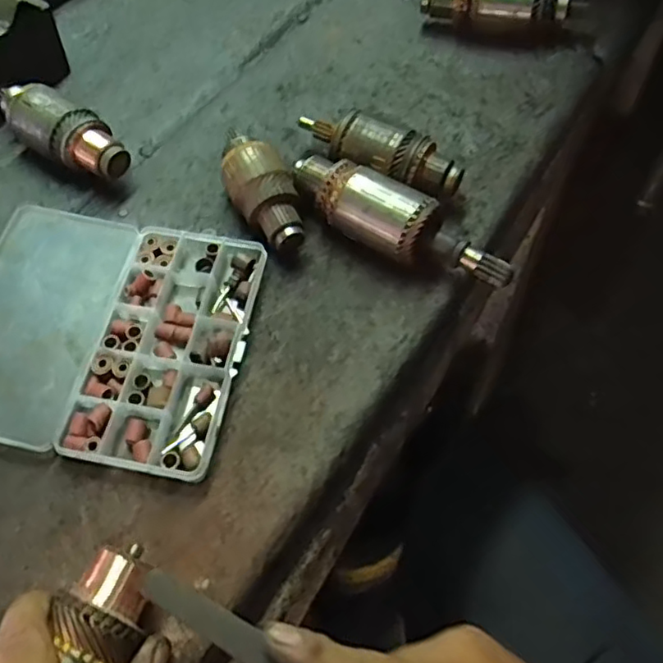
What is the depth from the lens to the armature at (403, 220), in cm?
45.0
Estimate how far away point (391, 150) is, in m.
0.466
